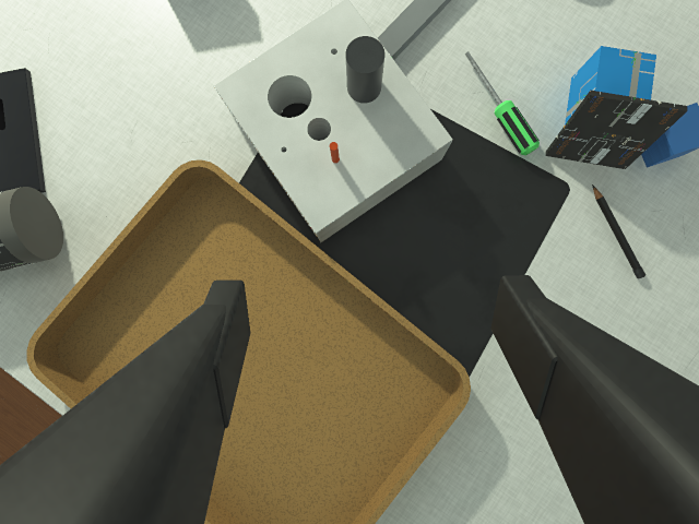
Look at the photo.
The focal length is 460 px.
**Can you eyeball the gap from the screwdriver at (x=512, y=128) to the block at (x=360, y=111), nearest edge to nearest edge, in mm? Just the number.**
66

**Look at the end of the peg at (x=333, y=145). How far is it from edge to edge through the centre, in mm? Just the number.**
7

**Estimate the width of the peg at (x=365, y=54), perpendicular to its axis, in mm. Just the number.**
31

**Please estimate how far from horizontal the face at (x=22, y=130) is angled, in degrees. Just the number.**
0

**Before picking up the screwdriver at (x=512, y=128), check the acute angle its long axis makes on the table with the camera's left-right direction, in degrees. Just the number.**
59

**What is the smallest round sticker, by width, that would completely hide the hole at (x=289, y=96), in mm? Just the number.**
40

